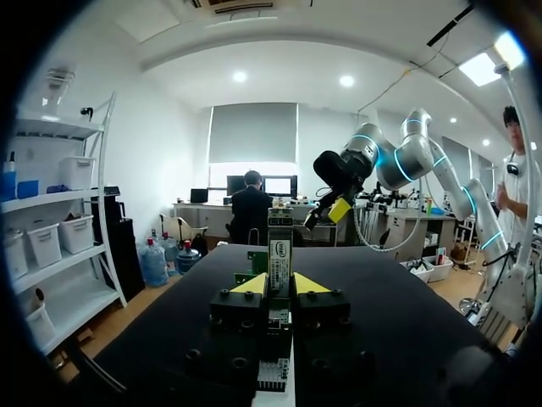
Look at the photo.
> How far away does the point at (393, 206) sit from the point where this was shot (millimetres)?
1932mm.
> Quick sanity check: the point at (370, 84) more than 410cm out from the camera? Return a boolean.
False
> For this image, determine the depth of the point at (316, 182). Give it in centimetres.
It's 301.3cm away.
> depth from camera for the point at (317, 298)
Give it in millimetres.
Roughly 78mm.
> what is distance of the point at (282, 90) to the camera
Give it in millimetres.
2436mm, roughly.
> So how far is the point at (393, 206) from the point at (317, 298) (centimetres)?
234.1cm or so.
